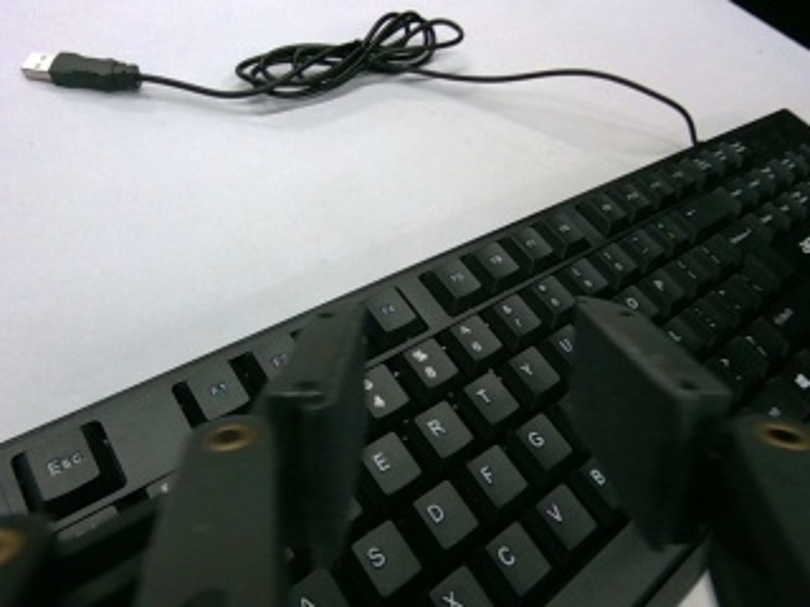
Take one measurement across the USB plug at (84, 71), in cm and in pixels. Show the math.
True size ~ 4.7 cm
Opposite edges: (23, 66), (137, 76)
Size in pixels = sqrt((137 - 23)**2 + (76 - 66)**2) = 114 px
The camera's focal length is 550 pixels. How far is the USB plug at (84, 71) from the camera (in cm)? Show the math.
Distance from the camera = focal length * true size / size in pixels = 550 * 4.7 / 114 = 22.7 cm
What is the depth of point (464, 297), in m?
0.185
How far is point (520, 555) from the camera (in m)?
0.140
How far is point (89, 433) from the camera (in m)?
0.135
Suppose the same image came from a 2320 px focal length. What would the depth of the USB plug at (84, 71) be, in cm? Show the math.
Distance from the camera = focal length * true size / size in pixels = 2320 * 4.7 / 114 = 95.6 cm
